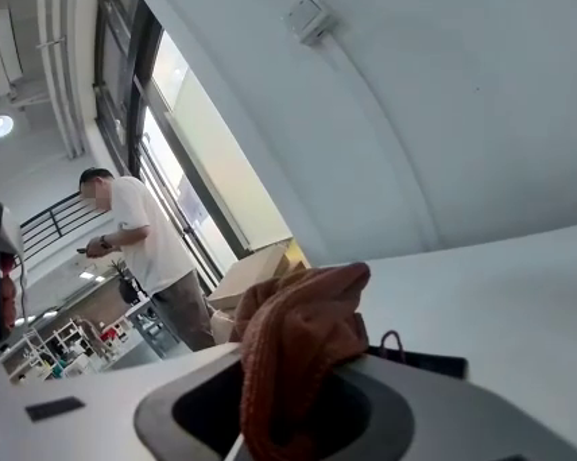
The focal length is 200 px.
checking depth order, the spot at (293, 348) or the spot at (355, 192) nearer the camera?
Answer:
It looks like the spot at (293, 348) is nearer.
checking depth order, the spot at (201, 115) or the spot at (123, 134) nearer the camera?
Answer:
It looks like the spot at (201, 115) is nearer.
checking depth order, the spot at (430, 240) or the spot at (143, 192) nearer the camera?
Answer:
It looks like the spot at (430, 240) is nearer.
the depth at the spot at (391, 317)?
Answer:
Approximately 243 mm.
